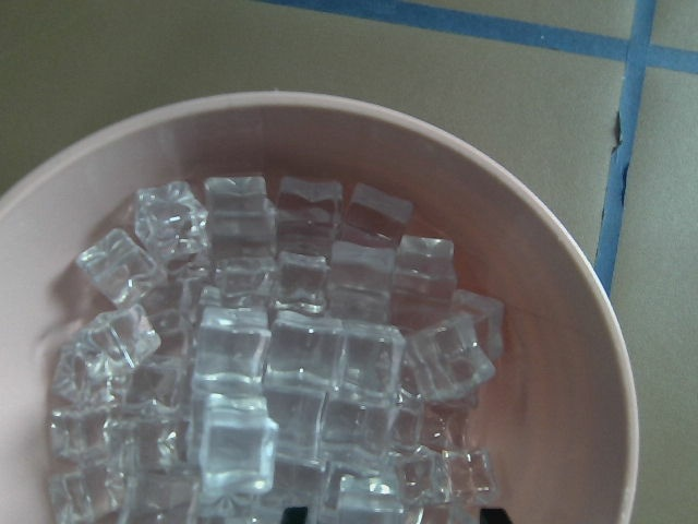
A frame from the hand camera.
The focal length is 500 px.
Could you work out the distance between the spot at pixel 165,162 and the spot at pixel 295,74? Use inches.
Somewhere around 3.6 inches.

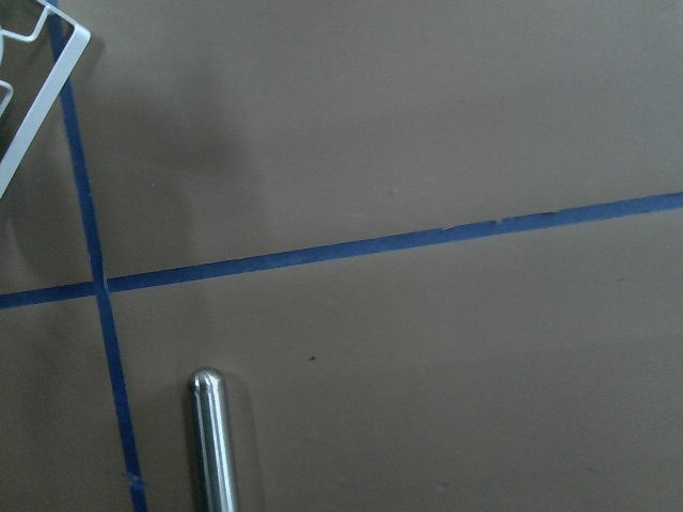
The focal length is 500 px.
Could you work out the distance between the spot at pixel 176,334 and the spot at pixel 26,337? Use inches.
Somewhere around 4.3 inches.

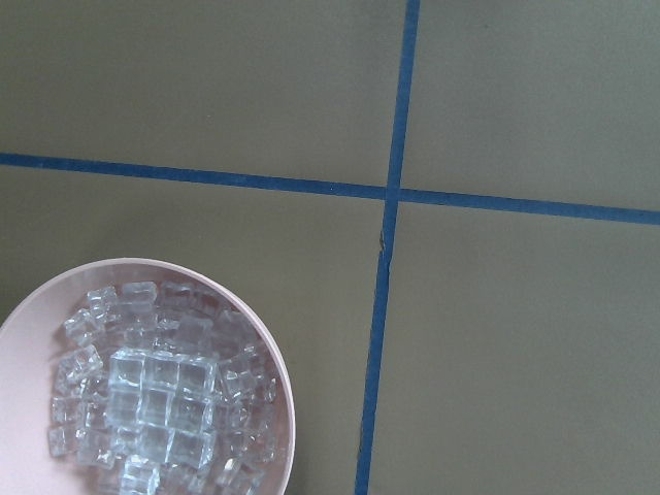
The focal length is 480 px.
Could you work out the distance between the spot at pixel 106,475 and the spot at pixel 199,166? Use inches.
Somewhere around 9.4 inches.

